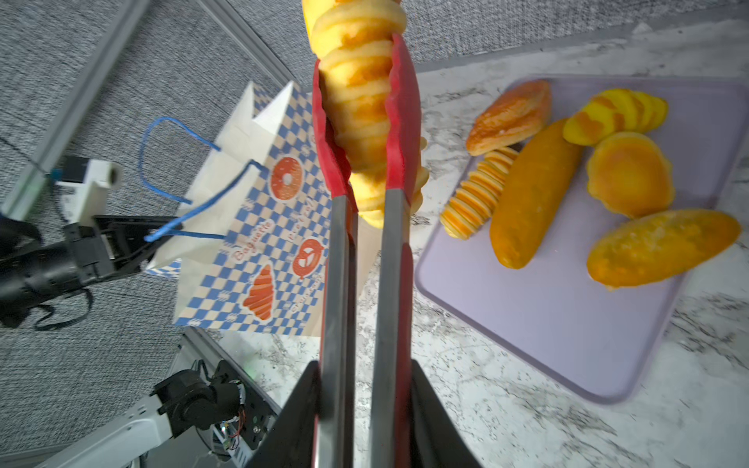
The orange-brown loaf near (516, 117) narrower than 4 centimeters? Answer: No
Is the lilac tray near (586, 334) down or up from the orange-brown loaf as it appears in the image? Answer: Down
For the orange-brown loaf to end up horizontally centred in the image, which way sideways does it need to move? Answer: Left
